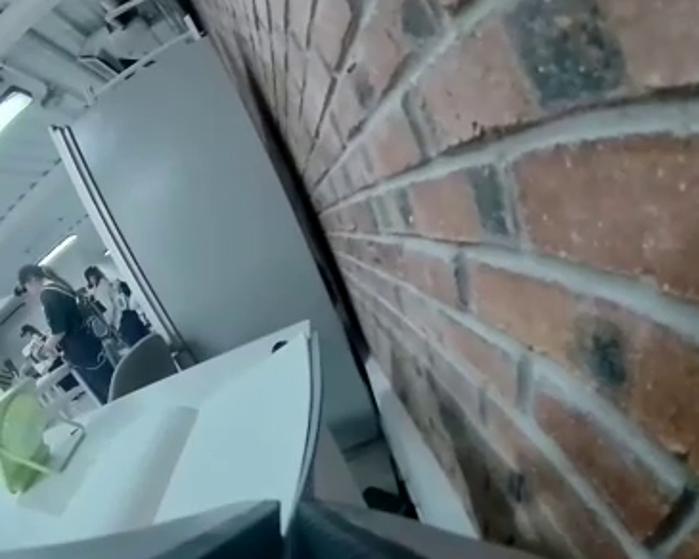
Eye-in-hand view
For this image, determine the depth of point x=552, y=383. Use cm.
15.2 cm

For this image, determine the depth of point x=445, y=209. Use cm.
21.6 cm

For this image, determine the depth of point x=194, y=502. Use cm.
12.3 cm

